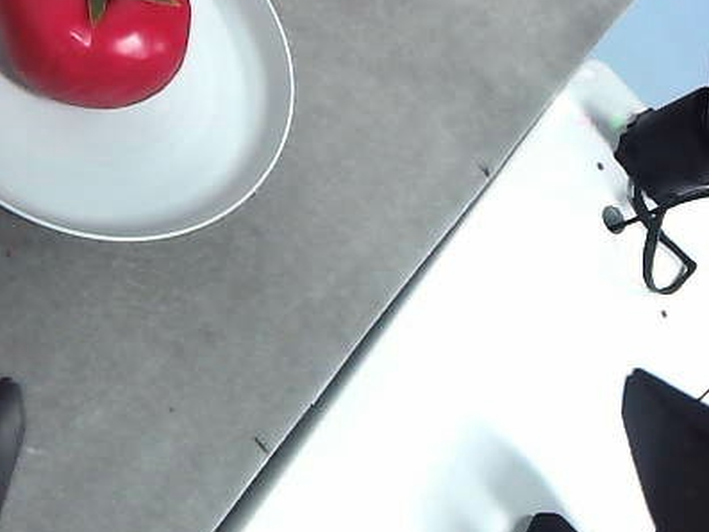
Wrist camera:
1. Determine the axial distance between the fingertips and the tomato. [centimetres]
23.3 centimetres
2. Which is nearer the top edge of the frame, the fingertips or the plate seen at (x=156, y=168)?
the plate seen at (x=156, y=168)
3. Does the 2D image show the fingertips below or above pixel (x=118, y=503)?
above
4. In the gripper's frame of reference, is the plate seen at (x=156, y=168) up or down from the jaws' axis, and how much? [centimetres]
5.1 centimetres down
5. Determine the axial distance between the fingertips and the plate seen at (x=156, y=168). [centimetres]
26.5 centimetres
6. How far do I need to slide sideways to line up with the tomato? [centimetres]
9.6 centimetres left
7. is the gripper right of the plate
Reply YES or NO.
YES
